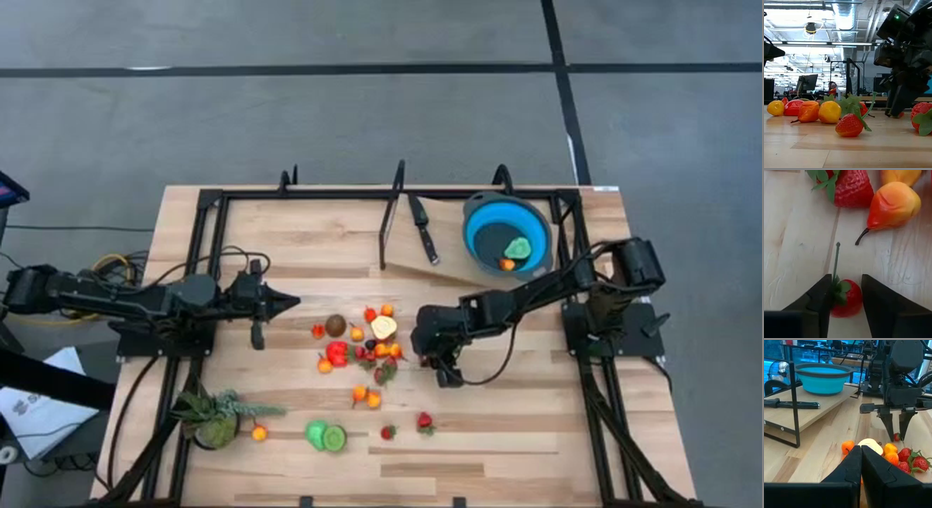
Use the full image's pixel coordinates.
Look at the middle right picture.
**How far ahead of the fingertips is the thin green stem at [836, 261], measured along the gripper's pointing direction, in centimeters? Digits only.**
1.3

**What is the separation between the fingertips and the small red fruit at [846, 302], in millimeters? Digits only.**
18

